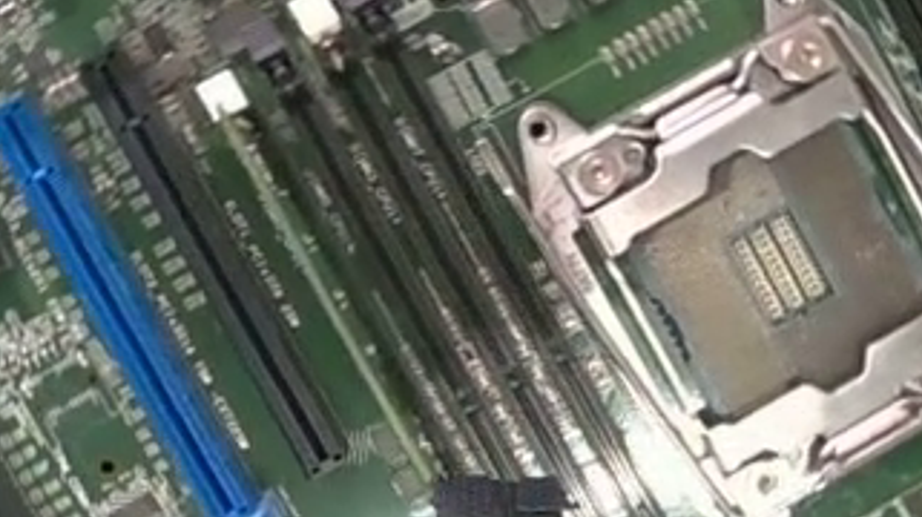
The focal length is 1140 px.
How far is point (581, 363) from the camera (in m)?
0.225
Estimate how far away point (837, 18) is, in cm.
22.3
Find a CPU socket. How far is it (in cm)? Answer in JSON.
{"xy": [765, 236], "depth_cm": 22.5}
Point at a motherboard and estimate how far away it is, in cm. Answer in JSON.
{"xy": [593, 64], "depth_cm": 22.5}
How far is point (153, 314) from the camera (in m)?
0.218
